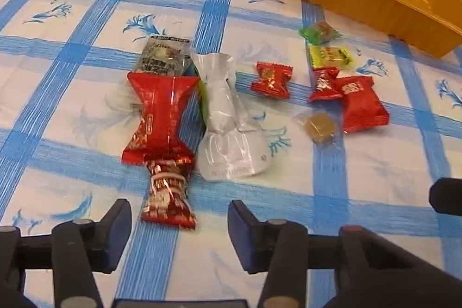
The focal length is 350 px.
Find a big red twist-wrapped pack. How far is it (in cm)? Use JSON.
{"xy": [162, 117], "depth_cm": 22.9}
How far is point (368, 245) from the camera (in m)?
0.081
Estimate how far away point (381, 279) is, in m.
0.061
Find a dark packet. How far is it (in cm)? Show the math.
Position in the image: (164, 53)
Endpoints: (141, 52), (190, 58)
Apparent span = sqrt((190 - 141)^2 + (58 - 52)^2) = 49 px
Real span ≈ 4.1 cm
Depth = focal length * real span / apparent span = 350 * 4.1 / 49 = 29.3 cm
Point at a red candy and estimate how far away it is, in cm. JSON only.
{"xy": [273, 78], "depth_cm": 27.8}
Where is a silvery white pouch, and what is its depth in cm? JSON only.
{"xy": [228, 126], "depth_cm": 24.4}
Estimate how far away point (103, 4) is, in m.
0.368
